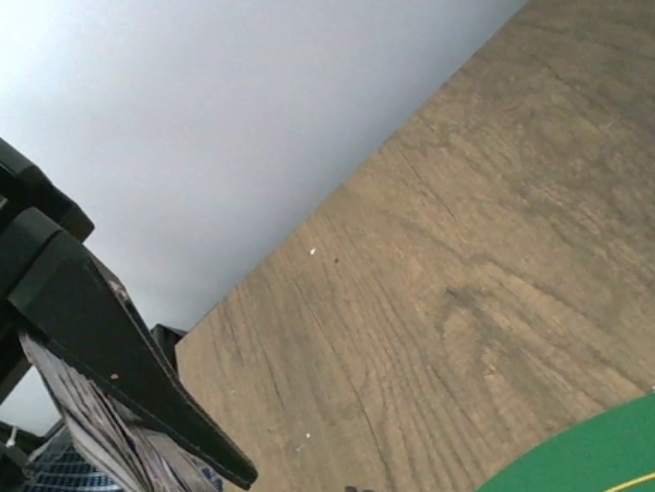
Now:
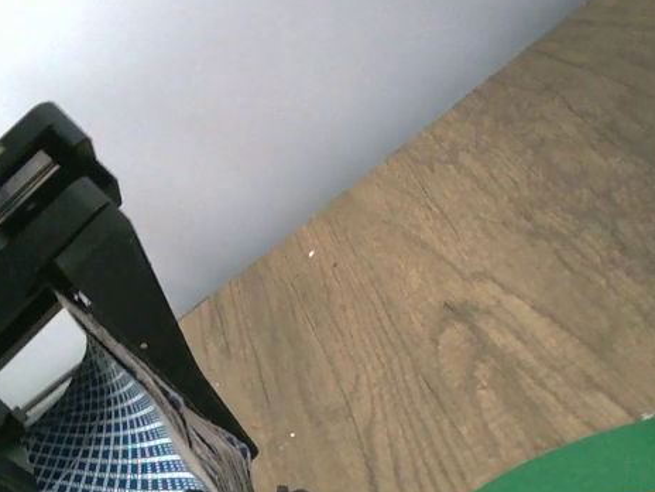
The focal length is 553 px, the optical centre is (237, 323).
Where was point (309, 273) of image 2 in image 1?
[312, 271]
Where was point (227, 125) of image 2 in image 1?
[217, 132]
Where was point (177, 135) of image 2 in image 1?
[168, 147]
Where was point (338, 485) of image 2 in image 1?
[355, 483]
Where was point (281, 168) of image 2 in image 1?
[276, 169]
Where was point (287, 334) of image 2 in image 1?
[295, 334]
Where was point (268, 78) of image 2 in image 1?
[252, 81]
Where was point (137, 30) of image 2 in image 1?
[117, 50]
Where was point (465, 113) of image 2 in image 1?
[452, 93]
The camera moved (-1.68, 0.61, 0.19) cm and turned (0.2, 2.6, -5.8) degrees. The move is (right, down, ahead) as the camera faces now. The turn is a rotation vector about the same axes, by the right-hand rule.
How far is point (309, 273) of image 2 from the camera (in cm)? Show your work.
In image 1: (312, 271)
Lens distortion: small
Without the rotation = (312, 271) rotated by (-0.2, -2.6, 5.8) degrees = (291, 280)
Shift in x = 291 − 309 = -18 px
Pixels from centre = 291 − 237 = 54 px
Depth = (focal length × move right − pixels from centre × move ahead) / shift = (553 × (-1.68) − 54 × 0.19) / (-18) = (-929.04 − 10.26) / (-18) = -939.3 / (-18) = 52.2 cm
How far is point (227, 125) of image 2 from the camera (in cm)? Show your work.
In image 1: (217, 132)
Lens distortion: small
Without the rotation = (217, 132) rotated by (-0.2, -2.6, 5.8) degrees = (211, 131)
Shift in x = 211 − 227 = -16 px
Pixels from centre = 211 − 237 = -26 px
Depth = (focal length × move right − pixels from centre × move ahead) / shift = (553 × (-1.68) − (-26) × 0.19) / (-16) = (-929.04 − (-4.94)) / (-16) = -924.1 / (-16) = 57.8 cm
